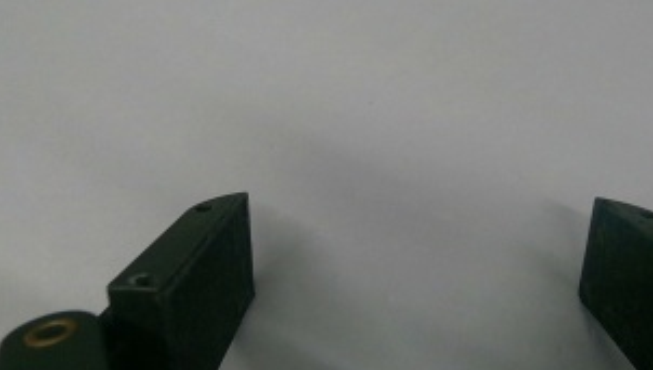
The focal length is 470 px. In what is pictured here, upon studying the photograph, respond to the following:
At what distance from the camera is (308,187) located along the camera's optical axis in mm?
117

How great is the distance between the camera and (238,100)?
13.3 centimetres

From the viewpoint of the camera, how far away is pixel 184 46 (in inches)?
5.72

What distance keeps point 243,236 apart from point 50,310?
5.0 centimetres

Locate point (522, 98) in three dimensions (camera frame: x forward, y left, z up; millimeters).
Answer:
(128, -55, 24)

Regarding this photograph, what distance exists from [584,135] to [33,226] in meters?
0.139

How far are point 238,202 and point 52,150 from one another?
71mm

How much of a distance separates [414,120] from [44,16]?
4.74 inches

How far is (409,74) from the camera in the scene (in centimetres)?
13.4

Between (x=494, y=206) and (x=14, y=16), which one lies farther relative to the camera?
(x=14, y=16)

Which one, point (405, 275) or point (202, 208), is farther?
point (405, 275)

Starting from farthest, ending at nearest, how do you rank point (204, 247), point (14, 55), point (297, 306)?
point (14, 55), point (297, 306), point (204, 247)

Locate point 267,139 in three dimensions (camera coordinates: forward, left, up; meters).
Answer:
(0.125, 0.015, 0.012)

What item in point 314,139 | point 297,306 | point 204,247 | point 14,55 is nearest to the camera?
point 204,247

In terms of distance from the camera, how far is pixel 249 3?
0.154m

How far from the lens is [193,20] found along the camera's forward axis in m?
0.151

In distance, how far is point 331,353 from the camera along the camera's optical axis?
3.77 inches

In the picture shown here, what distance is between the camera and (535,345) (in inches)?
3.67

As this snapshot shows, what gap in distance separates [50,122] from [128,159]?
27 millimetres

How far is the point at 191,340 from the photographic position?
2.48 inches

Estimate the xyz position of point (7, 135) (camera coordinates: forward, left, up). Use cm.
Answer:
(13.1, 8.3, 1.3)
